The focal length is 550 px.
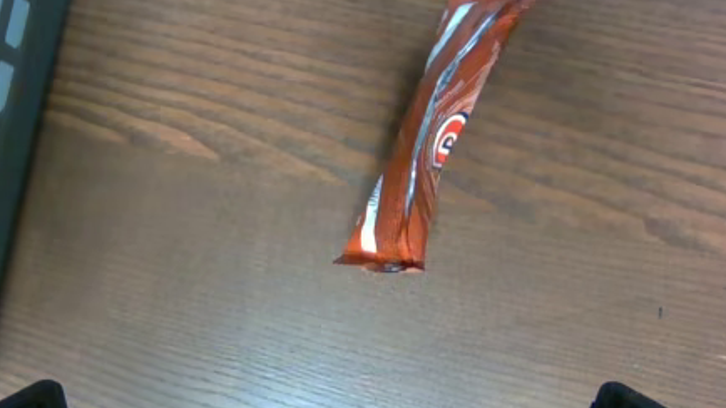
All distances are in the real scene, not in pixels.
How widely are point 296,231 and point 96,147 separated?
0.138m

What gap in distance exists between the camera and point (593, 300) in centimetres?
30.4

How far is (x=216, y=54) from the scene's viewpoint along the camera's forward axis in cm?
33.2

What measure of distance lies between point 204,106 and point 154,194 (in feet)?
0.204

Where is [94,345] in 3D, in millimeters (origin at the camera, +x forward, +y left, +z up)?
(315, 163, -86)

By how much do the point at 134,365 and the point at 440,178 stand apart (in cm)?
21.2

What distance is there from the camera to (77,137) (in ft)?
1.085

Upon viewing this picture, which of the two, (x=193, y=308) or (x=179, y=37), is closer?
(x=193, y=308)

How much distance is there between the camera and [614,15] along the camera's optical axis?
323 millimetres

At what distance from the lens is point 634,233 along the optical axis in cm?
30.7

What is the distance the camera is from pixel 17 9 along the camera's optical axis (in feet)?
0.930

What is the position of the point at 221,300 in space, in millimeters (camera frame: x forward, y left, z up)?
(314, 84, -57)

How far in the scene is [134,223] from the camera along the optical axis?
32.2cm

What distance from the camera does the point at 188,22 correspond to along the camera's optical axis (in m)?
0.336

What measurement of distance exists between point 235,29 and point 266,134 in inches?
2.77

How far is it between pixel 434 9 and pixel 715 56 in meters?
0.158

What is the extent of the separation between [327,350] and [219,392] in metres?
0.068

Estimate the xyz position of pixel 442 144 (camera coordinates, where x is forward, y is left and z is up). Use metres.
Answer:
(0.304, -0.043, 0.032)

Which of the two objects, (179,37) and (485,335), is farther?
(179,37)

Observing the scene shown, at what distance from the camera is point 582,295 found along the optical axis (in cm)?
30.4
